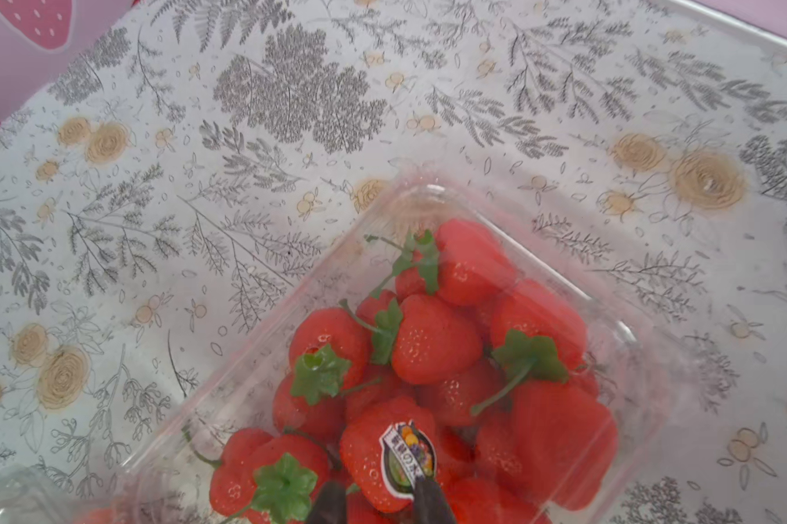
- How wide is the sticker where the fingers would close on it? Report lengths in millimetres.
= 18
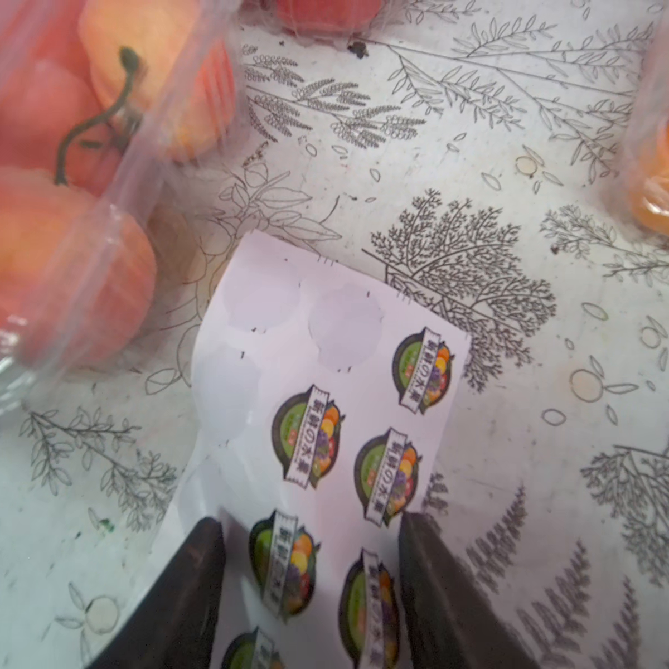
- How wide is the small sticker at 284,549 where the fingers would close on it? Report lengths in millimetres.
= 15
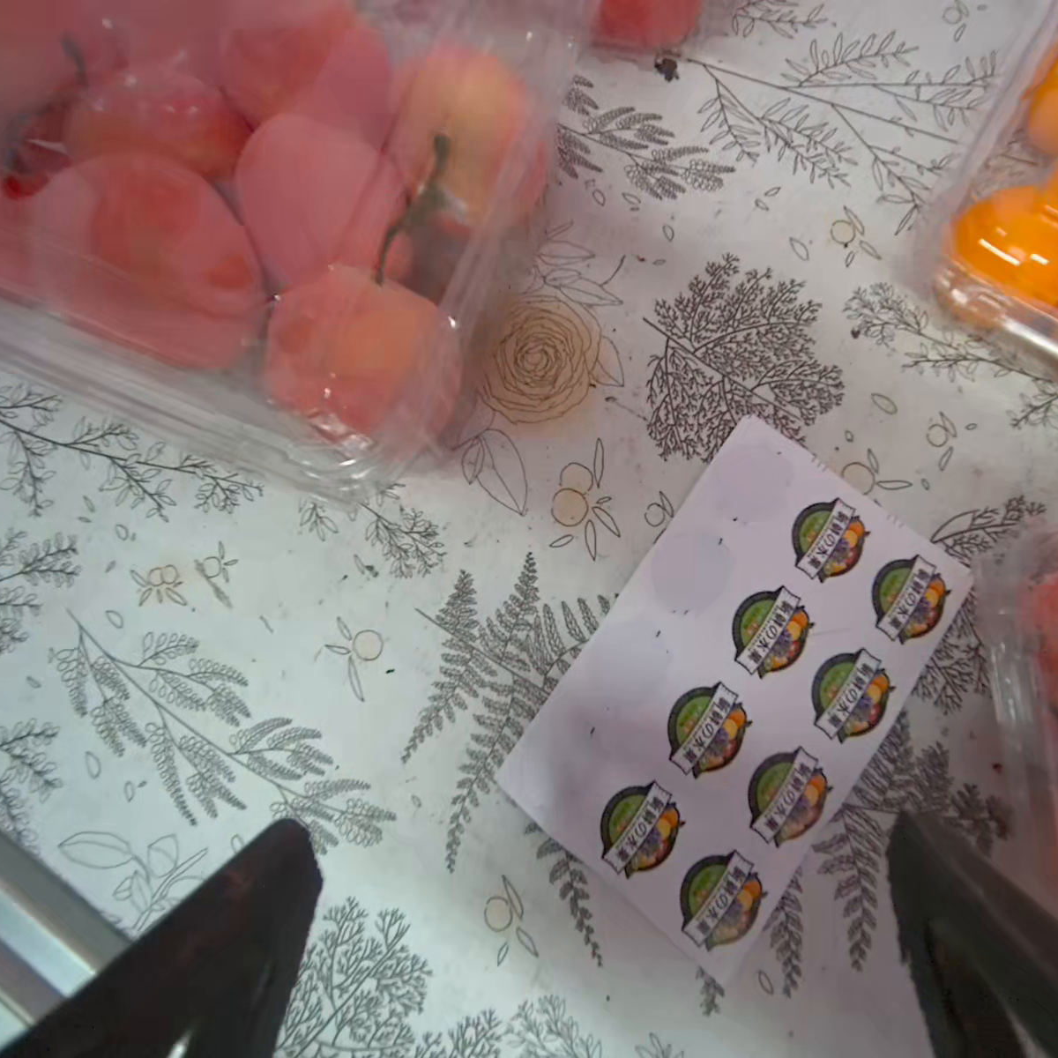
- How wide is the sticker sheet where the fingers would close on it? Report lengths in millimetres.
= 75
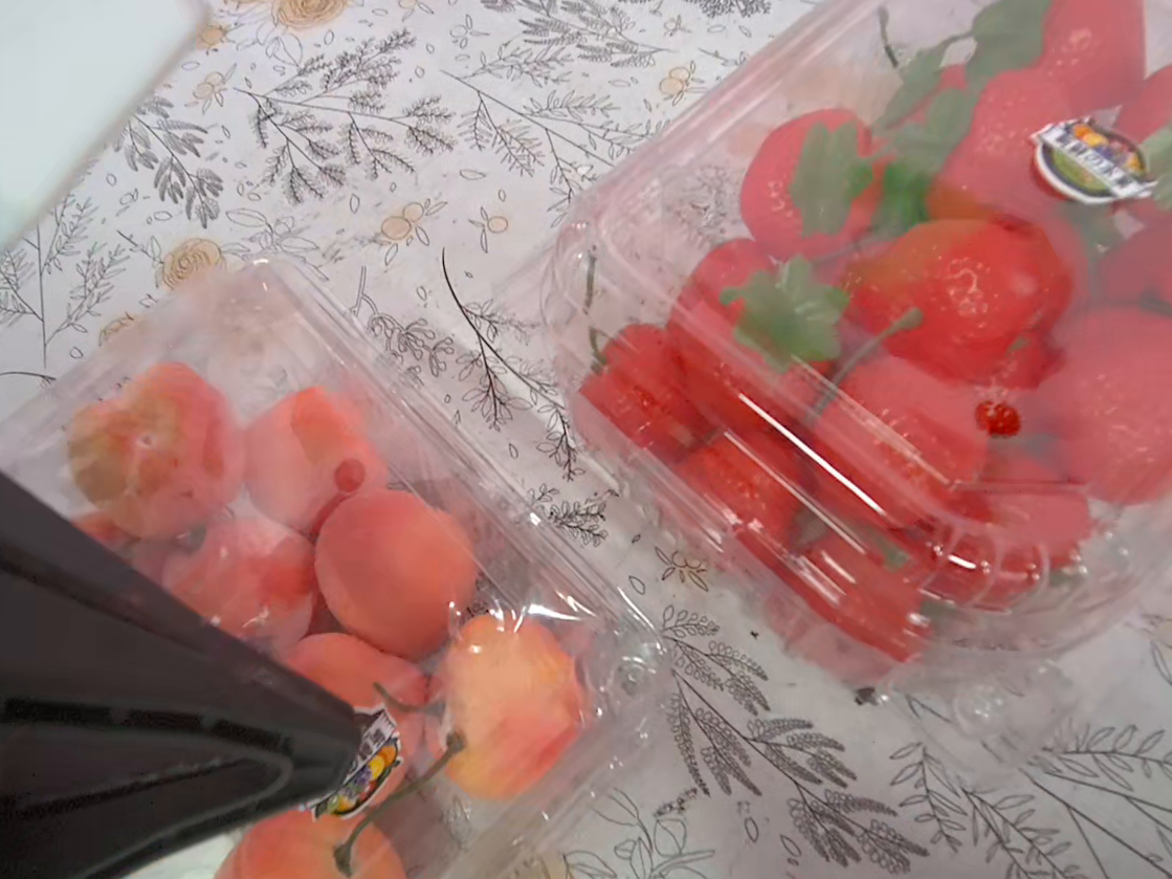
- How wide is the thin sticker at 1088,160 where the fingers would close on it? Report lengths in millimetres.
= 21
